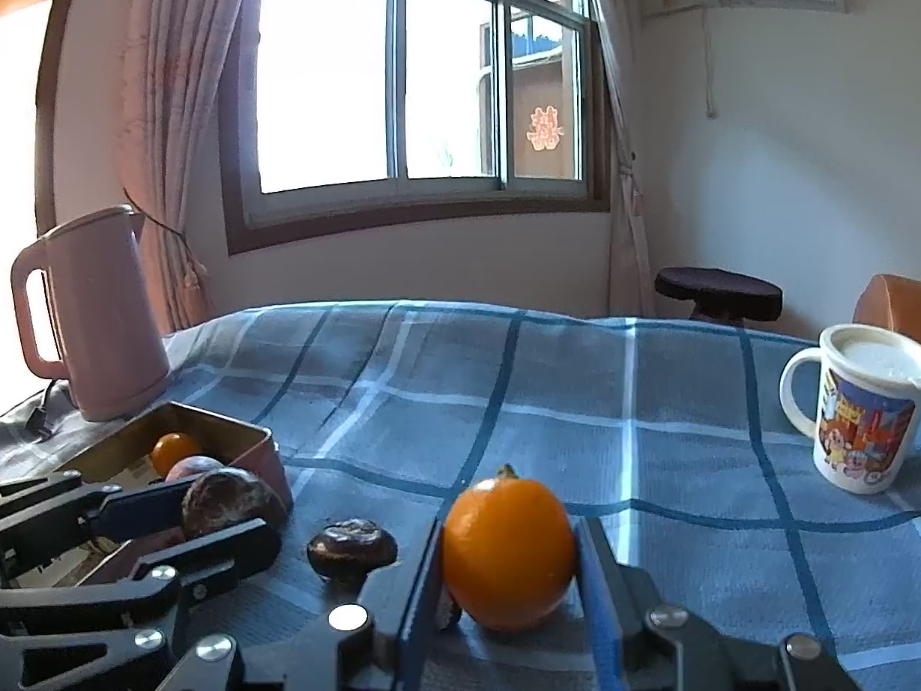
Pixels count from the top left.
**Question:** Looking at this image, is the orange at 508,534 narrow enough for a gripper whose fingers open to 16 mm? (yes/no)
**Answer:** no

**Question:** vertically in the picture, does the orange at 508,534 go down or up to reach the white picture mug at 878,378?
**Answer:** up

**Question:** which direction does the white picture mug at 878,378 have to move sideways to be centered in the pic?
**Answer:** left

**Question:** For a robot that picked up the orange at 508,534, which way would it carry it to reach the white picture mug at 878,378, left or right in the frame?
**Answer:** right

